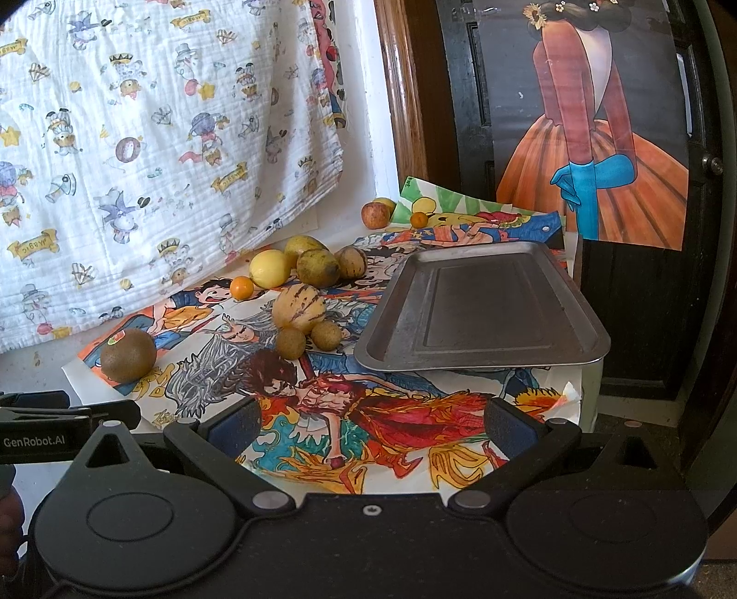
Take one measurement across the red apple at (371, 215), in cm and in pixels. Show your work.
True size: about 6.4 cm
Endpoints: (361, 215), (390, 215)
Apparent size = 390 - 361 = 29 px
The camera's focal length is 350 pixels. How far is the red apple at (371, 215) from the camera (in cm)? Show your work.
Depth = focal length * true size / apparent size = 350 * 6.4 / 29 = 77.2 cm
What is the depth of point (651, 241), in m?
0.732
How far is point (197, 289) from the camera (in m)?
0.483
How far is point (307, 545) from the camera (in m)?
0.045
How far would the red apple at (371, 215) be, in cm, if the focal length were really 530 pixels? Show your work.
Depth = focal length * true size / apparent size = 530 * 6.4 / 29 = 117.0 cm
